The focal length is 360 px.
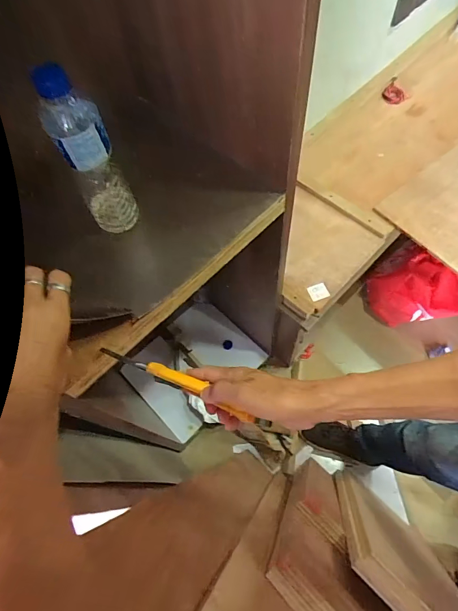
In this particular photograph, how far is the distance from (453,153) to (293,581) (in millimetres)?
1224

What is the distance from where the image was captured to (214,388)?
0.392 m

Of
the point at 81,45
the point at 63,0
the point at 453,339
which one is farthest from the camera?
the point at 453,339

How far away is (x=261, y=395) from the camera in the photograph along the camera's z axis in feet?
1.155

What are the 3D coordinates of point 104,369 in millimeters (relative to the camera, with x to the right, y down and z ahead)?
(-159, 82, 460)

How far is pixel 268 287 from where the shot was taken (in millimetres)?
1016

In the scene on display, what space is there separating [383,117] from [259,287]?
73.3 centimetres

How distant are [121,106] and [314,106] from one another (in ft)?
3.496

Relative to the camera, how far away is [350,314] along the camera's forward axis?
1.363 meters

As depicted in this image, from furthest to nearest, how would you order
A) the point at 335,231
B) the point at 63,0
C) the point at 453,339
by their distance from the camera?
the point at 453,339 > the point at 335,231 > the point at 63,0

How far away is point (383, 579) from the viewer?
0.501 meters

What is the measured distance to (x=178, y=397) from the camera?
121.8cm

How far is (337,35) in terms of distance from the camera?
1123mm

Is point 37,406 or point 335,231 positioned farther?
point 335,231

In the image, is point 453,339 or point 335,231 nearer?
point 335,231

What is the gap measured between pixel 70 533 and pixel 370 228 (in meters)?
1.015

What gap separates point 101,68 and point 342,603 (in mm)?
818

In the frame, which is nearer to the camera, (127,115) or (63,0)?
(63,0)

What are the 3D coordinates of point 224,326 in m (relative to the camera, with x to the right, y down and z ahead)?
(-0.017, 0.075, 1.270)

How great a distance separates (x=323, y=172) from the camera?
3.604ft

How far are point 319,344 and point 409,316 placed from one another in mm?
332

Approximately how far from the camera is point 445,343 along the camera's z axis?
134.3 cm

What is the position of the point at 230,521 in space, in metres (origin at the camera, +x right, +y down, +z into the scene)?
(0.003, 0.338, 0.563)
